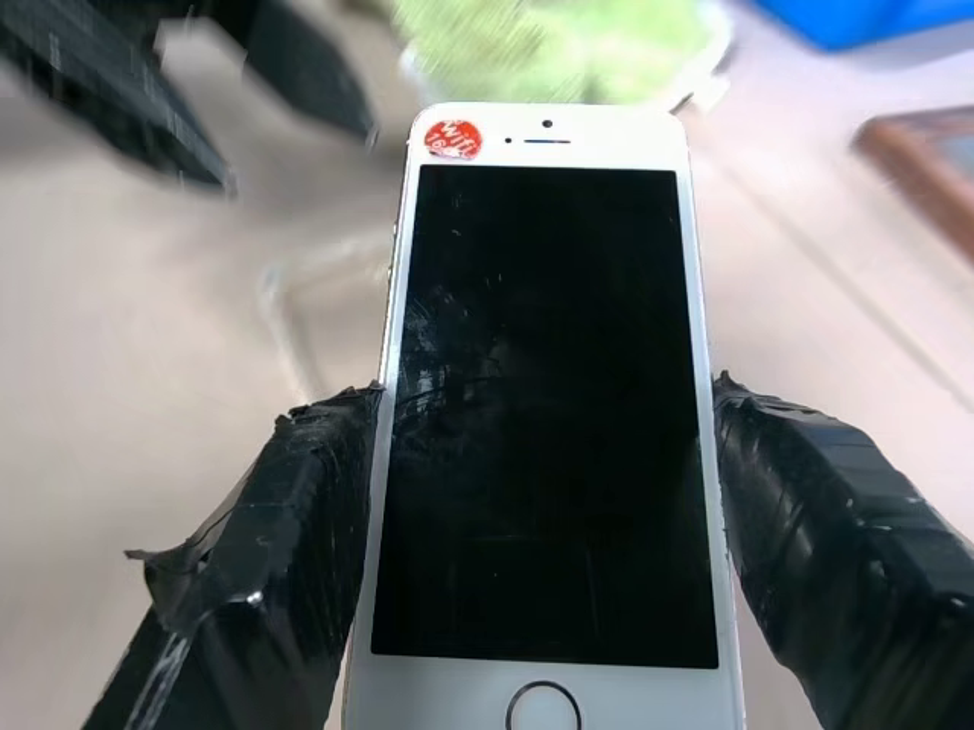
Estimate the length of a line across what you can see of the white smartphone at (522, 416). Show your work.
True size ≈ 5.3 cm
Edges: (381, 416), (711, 416)
Size in the image = 711 - 381 = 330 px
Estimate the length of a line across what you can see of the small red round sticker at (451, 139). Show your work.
True size ≈ 1.1 cm
Edges: (425, 139), (481, 139)
Size in the image = 481 - 425 = 56 px
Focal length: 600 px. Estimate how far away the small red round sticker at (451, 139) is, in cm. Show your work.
Depth = focal length × true size / size in the image = 600 × 1.1 / 56 = 11.8 cm
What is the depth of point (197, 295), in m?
0.178
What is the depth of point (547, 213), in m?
0.111
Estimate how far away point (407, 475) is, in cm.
9.3
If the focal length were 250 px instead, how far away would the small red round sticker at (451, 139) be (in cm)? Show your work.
Depth = focal length × true size / size in the image = 250 × 1.1 / 56 = 4.9 cm
